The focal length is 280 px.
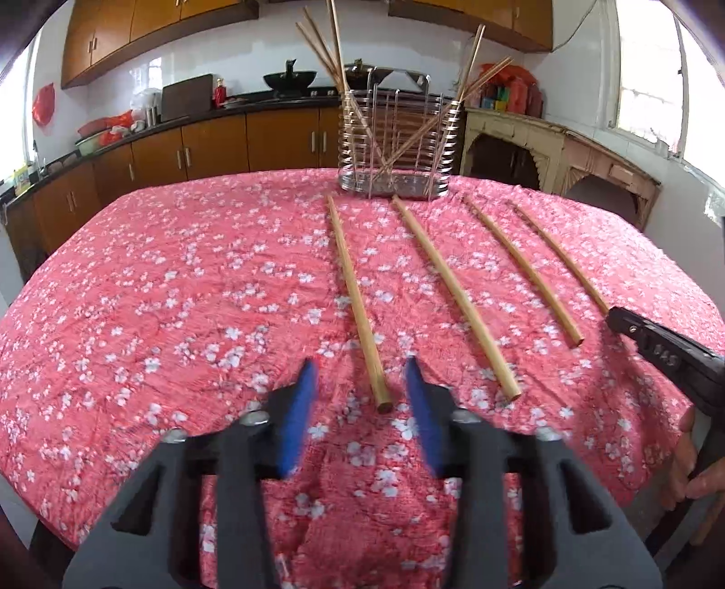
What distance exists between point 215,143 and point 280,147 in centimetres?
35.4

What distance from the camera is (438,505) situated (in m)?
0.081

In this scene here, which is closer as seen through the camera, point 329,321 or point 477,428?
point 477,428

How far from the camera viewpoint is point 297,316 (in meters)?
0.159

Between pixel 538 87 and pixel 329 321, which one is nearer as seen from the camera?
pixel 329 321

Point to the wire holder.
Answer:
(394, 145)

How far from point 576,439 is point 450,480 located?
0.245ft

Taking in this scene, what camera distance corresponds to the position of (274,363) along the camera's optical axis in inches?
5.12

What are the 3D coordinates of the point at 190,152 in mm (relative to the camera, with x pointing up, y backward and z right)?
(753, -1137, -905)

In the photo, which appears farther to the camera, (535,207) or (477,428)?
(535,207)

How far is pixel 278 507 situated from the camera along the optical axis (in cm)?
7.7

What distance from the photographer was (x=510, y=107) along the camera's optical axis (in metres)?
1.338

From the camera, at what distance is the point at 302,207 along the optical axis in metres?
0.286

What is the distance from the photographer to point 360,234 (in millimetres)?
242

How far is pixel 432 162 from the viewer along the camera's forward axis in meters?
0.306

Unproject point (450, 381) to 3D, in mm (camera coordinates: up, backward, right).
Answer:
(-43, -129, 43)

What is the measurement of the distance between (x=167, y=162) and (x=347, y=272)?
159.1 cm

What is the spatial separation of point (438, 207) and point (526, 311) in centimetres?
18.1
